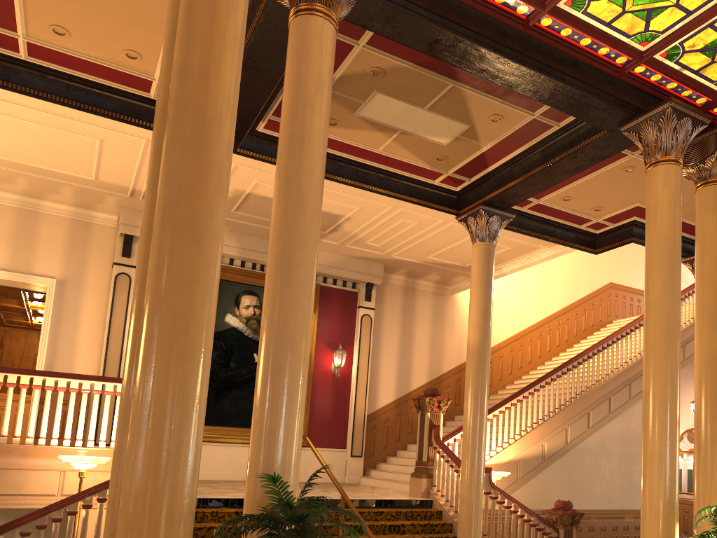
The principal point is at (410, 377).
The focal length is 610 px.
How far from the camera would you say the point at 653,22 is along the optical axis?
18.0 feet

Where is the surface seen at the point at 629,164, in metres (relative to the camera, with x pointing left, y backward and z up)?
(-2.95, -8.16, 2.85)

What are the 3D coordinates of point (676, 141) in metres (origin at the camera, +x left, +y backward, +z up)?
(-2.75, -6.29, 2.43)

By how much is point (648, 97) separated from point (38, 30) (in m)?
6.26

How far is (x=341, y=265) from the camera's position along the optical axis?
12858 millimetres

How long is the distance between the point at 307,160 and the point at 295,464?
2115 mm

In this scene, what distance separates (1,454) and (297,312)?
5024mm

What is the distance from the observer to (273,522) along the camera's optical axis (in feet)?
10.9

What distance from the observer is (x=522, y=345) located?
628 inches

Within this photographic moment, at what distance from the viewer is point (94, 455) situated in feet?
24.6

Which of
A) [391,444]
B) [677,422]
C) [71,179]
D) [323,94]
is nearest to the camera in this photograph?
[323,94]

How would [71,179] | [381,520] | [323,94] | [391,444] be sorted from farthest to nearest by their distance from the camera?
[391,444], [71,179], [381,520], [323,94]

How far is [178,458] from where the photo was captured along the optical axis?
293 centimetres

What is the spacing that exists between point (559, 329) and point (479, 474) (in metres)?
8.94

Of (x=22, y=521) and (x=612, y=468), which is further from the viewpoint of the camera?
(x=612, y=468)

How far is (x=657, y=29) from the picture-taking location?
219 inches

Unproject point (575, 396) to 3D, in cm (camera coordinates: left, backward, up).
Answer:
(-343, -1236, -38)

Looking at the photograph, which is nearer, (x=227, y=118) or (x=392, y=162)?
(x=227, y=118)

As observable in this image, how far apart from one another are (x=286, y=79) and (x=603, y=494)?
387 inches

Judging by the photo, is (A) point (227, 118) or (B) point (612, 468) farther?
(B) point (612, 468)

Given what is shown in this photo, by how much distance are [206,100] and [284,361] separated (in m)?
1.64

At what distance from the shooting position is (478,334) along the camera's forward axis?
29.2ft

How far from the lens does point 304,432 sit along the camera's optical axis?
41.1 feet
